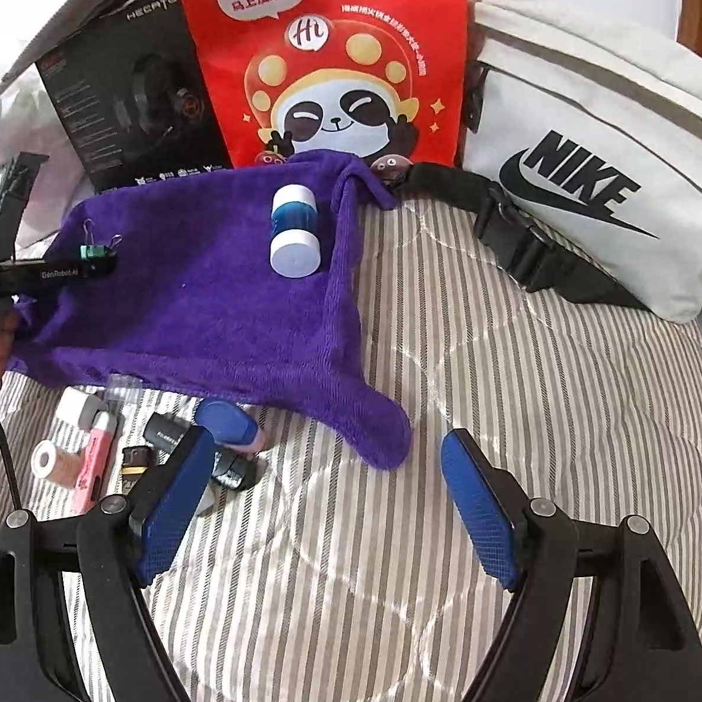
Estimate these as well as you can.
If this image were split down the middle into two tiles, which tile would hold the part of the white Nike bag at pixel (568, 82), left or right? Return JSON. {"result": "right"}
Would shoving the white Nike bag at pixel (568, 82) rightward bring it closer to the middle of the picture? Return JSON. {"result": "no"}
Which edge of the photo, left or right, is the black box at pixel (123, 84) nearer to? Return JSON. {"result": "left"}
